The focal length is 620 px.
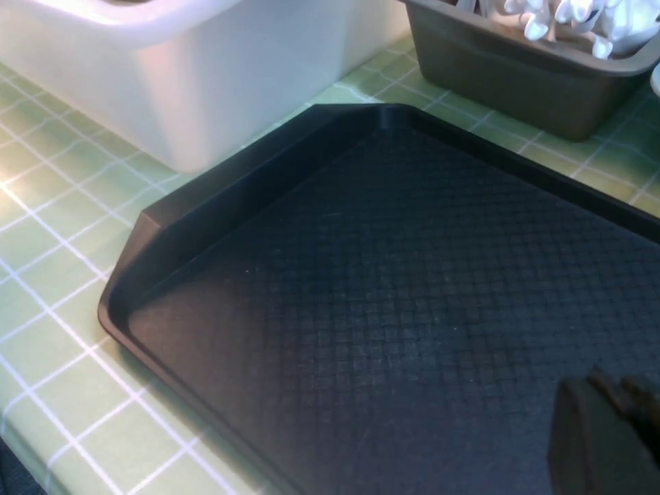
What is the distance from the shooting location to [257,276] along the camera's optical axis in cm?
42.3

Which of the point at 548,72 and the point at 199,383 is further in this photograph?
the point at 548,72

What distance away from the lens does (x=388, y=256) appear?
42.7cm

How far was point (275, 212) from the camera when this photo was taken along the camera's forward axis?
0.465 meters

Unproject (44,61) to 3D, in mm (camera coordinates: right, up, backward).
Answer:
(-233, 152, -534)

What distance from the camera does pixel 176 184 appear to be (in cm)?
49.7

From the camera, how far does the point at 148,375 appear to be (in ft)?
1.247

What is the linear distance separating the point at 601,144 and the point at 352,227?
0.220 metres

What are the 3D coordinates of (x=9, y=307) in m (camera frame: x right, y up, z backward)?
(-0.209, -0.040, -0.424)

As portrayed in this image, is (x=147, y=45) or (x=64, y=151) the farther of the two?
(x=64, y=151)

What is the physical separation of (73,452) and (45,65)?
0.335 m

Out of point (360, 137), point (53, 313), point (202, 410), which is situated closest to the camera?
point (202, 410)

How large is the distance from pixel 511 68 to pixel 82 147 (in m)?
0.354

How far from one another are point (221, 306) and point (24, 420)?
0.415 feet

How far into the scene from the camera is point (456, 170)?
0.483m

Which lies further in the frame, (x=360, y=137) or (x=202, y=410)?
(x=360, y=137)

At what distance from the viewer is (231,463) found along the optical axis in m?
0.338

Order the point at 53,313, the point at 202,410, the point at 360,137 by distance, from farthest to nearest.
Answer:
the point at 360,137 → the point at 53,313 → the point at 202,410

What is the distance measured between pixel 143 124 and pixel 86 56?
0.192 feet

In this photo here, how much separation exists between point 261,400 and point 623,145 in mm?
348

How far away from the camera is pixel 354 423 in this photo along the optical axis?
344 millimetres

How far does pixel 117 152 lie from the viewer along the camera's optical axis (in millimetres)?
528

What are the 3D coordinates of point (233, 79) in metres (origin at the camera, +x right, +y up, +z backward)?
(-0.071, 0.125, -0.474)
